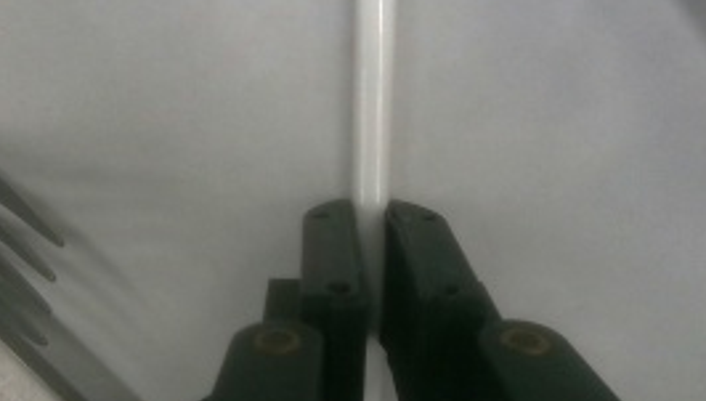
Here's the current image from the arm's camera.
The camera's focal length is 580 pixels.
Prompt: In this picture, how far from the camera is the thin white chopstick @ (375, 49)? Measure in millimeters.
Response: 104mm

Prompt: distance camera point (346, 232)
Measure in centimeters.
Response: 8.5cm

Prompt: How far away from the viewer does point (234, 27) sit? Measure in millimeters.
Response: 102mm

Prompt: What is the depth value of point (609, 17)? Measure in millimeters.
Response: 105mm

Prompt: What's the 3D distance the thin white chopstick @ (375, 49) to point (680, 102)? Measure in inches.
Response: 2.2in

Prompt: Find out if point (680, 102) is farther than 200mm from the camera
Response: no

